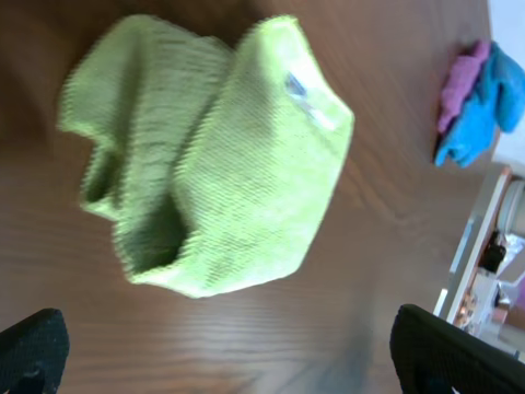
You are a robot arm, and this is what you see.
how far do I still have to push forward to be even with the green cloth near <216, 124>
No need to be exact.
Close to 0.07 meters.
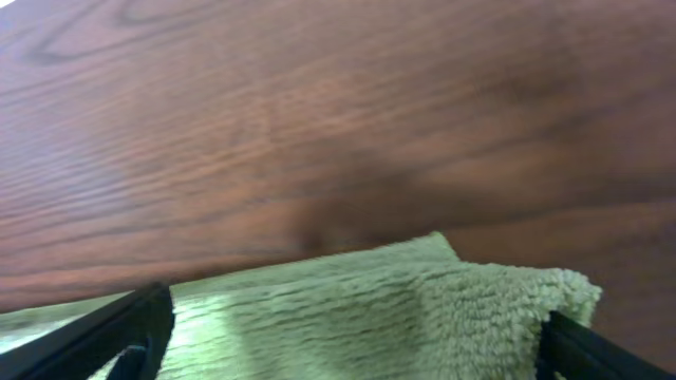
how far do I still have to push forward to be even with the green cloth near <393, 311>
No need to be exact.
Close to 0.02 meters.
